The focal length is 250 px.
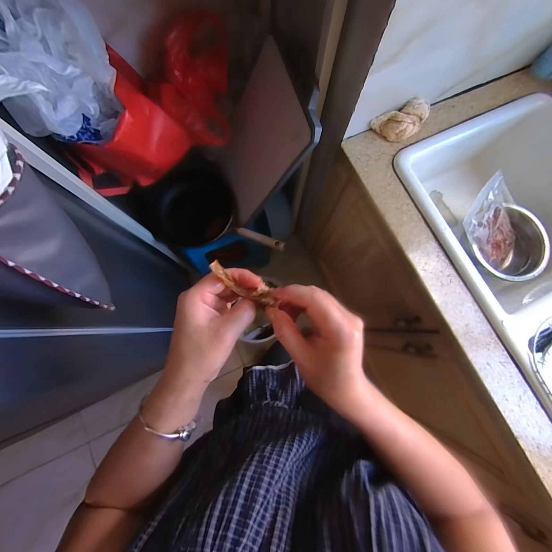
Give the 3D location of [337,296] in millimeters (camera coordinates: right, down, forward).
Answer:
(293, 96, 1185)

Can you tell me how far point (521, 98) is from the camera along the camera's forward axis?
618mm

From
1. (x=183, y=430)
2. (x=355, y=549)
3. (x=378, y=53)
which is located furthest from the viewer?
(x=378, y=53)

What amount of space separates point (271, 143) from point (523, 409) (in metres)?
0.82

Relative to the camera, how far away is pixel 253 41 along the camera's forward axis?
0.71m

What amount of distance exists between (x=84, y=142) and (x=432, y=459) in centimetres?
77.9

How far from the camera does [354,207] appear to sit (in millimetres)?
702

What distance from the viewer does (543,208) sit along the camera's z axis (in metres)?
0.67

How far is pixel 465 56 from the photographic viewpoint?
1.684ft

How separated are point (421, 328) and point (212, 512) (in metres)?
0.61

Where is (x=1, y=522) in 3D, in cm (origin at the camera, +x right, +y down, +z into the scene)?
(-121.5, 109.0, 109.2)

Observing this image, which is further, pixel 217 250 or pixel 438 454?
pixel 217 250

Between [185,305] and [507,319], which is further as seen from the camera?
[507,319]

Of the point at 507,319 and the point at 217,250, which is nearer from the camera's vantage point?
the point at 507,319

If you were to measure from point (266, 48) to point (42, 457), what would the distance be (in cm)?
185.0

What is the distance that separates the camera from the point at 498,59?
577 mm

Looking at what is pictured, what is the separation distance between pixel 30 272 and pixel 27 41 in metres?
0.49

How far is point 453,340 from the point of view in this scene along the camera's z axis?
0.51m

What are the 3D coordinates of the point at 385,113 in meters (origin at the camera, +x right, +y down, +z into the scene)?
(0.252, -0.376, 0.570)

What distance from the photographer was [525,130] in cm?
66.1

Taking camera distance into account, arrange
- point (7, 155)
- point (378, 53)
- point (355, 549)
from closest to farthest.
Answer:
point (355, 549) < point (7, 155) < point (378, 53)

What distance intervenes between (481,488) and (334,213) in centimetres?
87.9

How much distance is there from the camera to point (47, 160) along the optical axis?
48.2 cm
